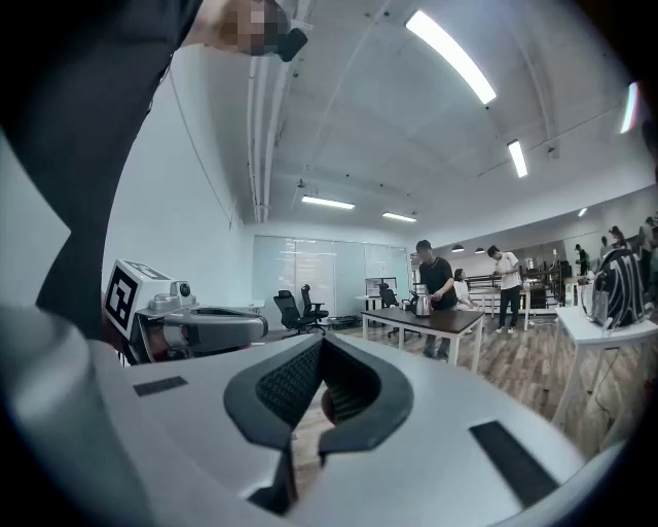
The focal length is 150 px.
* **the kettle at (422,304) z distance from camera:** 144.3 cm
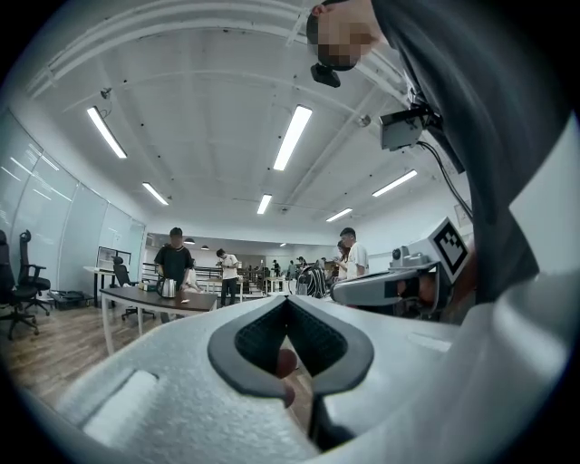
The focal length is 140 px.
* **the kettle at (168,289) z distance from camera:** 112.3 cm
